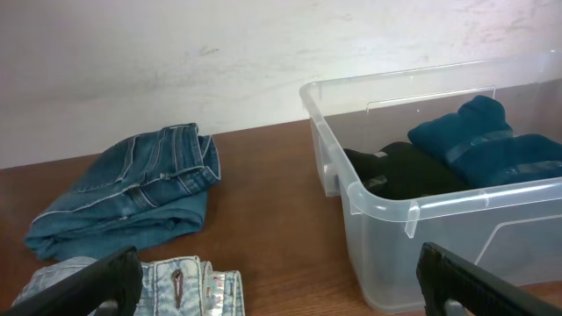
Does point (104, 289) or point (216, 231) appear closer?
point (104, 289)

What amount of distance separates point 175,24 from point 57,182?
0.358 metres

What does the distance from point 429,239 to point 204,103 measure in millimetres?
501

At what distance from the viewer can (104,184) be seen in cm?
40.0

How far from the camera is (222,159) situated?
20.46 inches

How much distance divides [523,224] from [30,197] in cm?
65.7

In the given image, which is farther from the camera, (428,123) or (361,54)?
(361,54)

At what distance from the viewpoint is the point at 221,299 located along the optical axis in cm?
24.1

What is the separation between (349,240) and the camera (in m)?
0.274

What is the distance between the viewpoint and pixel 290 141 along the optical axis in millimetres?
551

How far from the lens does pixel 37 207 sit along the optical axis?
452 millimetres

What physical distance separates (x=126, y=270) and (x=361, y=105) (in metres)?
0.376

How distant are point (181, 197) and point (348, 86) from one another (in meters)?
0.265

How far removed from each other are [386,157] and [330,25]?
1.075 feet

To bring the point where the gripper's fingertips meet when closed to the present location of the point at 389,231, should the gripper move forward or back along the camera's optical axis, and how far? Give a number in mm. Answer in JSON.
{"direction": "forward", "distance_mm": 90}

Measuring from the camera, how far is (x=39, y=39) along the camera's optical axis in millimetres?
495

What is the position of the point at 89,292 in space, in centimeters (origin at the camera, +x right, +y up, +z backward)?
(-4.8, -3.3, -7.0)

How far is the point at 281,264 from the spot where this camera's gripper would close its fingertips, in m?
0.222

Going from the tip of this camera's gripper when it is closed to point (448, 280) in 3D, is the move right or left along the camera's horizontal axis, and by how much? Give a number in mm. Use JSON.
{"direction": "right", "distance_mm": 47}

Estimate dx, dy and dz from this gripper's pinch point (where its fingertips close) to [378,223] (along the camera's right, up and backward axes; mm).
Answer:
(63, -8, -90)

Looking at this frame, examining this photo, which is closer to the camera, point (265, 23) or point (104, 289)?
point (104, 289)

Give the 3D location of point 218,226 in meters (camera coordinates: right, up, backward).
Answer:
(-0.081, -0.087, -0.364)

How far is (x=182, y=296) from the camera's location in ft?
0.756

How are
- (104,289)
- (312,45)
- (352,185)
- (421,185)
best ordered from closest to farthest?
(104,289) → (352,185) → (421,185) → (312,45)

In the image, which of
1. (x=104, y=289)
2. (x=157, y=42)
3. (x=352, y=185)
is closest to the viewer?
(x=104, y=289)

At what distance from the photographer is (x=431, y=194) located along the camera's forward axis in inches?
11.19

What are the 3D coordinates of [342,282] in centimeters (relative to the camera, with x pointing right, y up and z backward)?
(6.0, -12.1, -27.8)
